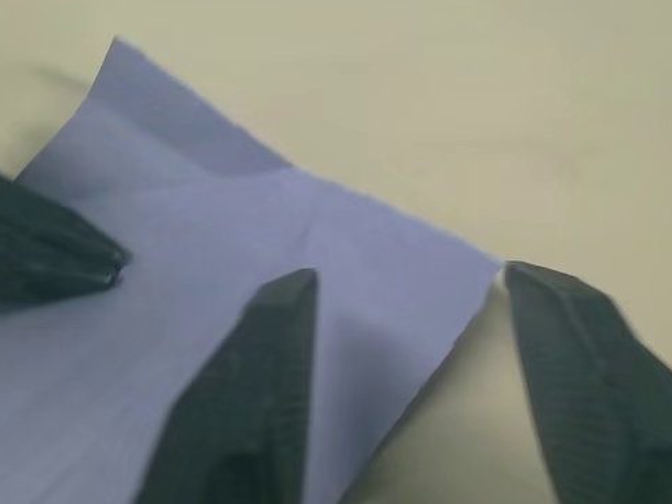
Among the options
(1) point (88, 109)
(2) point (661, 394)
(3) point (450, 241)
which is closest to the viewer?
(2) point (661, 394)

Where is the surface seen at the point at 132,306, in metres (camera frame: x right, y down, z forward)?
(-0.050, 0.013, 0.136)

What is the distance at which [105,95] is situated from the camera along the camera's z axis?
169mm

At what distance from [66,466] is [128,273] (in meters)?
0.047

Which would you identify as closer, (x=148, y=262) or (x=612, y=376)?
(x=612, y=376)

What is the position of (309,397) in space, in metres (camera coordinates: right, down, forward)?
(-0.004, 0.021, 0.080)

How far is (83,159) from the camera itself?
0.533ft

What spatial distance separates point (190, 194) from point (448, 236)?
7.5 centimetres

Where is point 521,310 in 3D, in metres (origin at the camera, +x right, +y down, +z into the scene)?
(0.030, 0.010, 0.087)

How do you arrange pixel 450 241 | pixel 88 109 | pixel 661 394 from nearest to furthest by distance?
1. pixel 661 394
2. pixel 450 241
3. pixel 88 109

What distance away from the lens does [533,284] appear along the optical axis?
0.083m

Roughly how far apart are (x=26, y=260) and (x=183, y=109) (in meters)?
0.061

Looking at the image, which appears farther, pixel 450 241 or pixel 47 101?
pixel 47 101

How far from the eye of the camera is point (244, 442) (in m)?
0.058

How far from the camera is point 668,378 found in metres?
0.061

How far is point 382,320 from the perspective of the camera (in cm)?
10.9

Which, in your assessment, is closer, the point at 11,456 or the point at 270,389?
the point at 270,389

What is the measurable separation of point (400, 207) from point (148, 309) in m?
0.068

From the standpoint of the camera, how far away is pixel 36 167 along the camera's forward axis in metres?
0.162

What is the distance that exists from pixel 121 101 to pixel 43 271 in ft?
0.205

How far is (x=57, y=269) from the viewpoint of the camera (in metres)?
0.134

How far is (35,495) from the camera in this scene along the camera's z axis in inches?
4.45

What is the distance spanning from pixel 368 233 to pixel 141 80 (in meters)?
0.095
